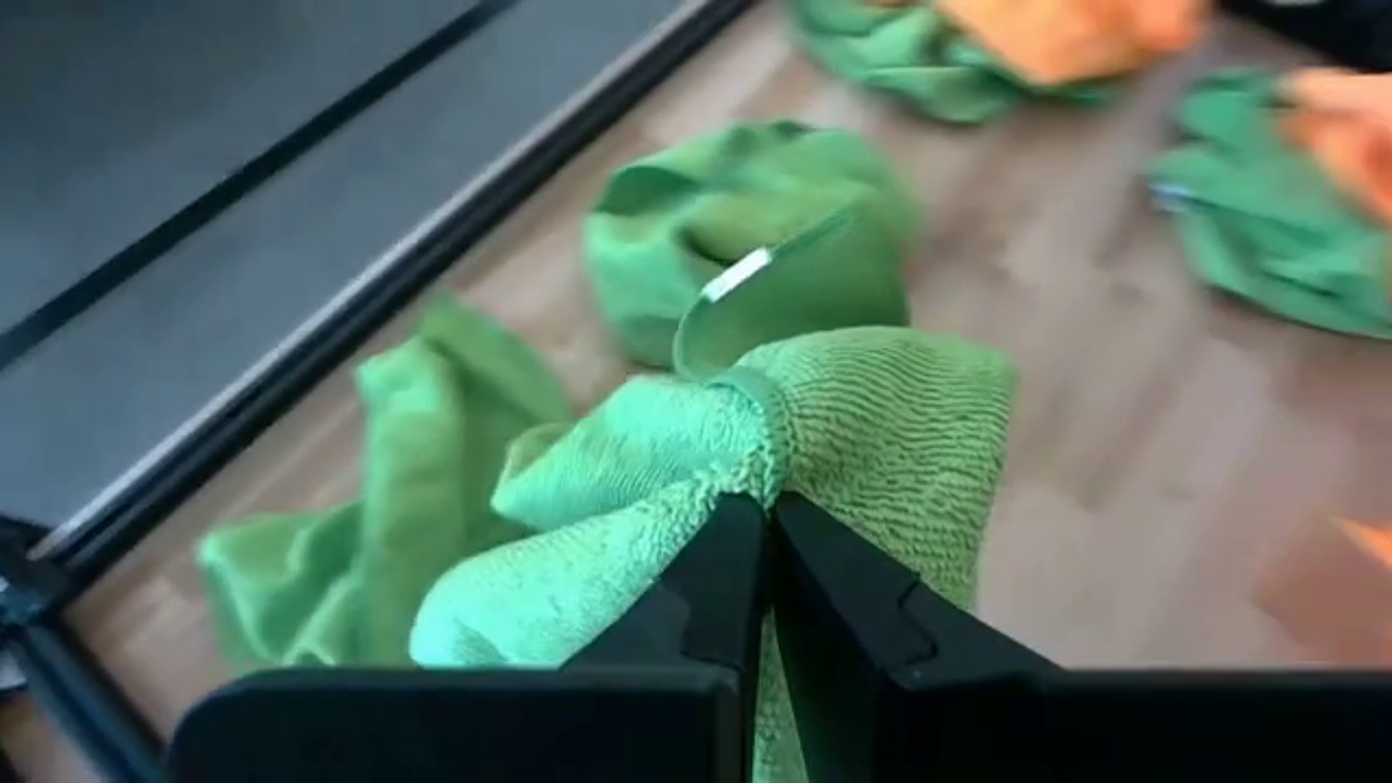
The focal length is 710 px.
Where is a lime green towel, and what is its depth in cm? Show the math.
Location: (747, 188)
Opposite edges: (593, 284), (913, 199)
Size in the image = √((913 - 593)² + (284 - 199)²) = 331 px
Physical size ≈ 21.1 cm
Depth = focal length × physical size / size in the image = 710 × 21.1 / 331 = 45.3 cm
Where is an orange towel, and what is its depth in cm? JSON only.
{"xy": [1066, 42], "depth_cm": 47.3}
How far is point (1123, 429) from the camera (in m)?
0.422
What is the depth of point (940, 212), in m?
0.481
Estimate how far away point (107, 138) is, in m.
1.586
